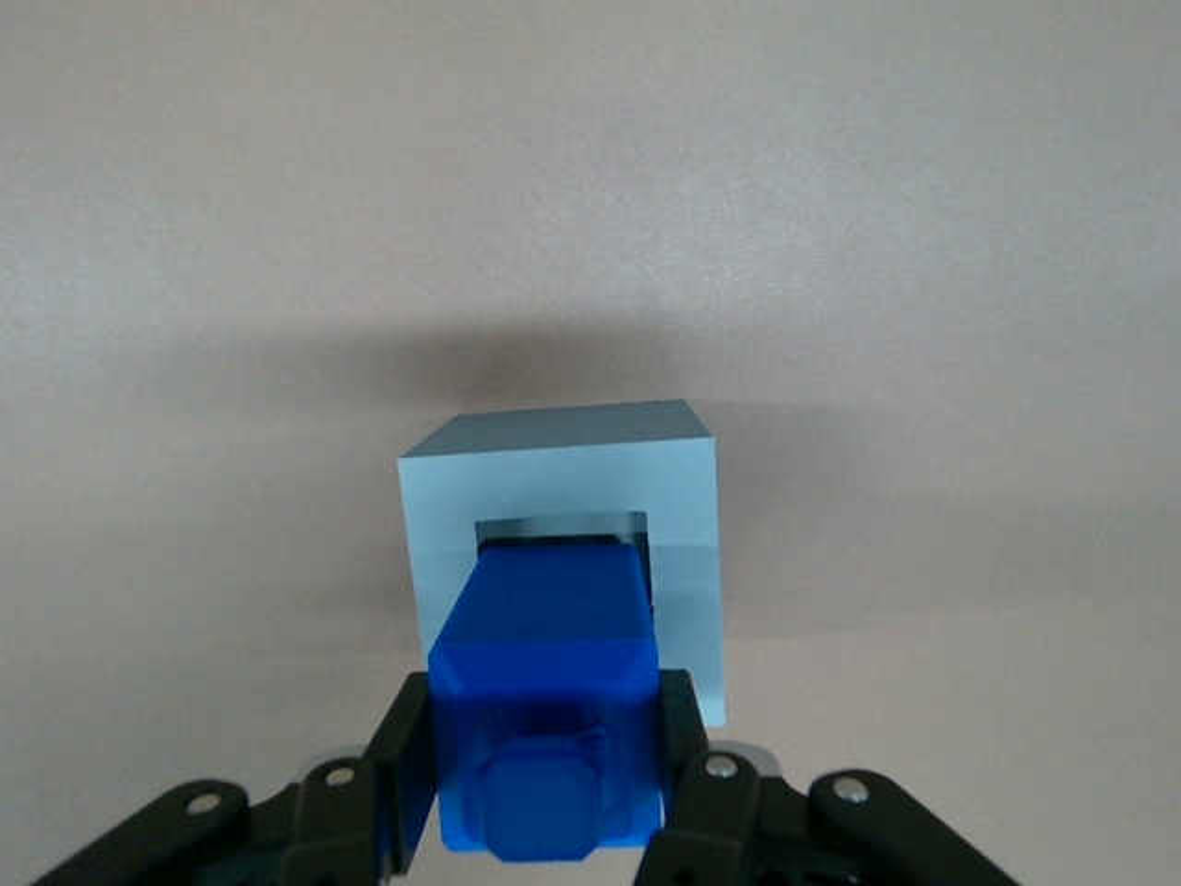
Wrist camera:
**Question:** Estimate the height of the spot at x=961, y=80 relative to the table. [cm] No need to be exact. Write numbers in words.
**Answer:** zero centimetres

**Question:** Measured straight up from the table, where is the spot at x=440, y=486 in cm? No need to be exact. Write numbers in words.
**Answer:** eight centimetres

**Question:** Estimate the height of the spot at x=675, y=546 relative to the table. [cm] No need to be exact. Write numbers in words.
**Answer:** eight centimetres

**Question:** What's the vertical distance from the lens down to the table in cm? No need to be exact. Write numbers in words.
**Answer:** twenty-seven centimetres

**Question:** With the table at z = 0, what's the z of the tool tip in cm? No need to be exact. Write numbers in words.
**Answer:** thirteen centimetres

